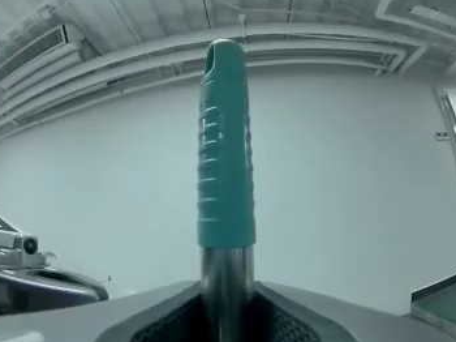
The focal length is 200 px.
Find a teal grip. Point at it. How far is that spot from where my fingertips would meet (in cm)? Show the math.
Where the fingertips would meet: pixel (220, 271), depth ≈ 10.7 cm
Teal grip: pixel (224, 153), depth ≈ 8.4 cm
Ahead = object depth - fingertip depth = 8.4 - 10.7 = -2.3 cm
Right of the fingertips ≈ 0.4 cm
Down from the fingertips ≈ -6.4 cm
Straight-line distance = √(ahead² + right² + down²) = √((-2.3)² + 0.4² + (-6.4)²) = 6.8 cm
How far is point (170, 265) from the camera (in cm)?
140.6
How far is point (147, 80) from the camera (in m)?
1.667
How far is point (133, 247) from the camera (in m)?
1.453
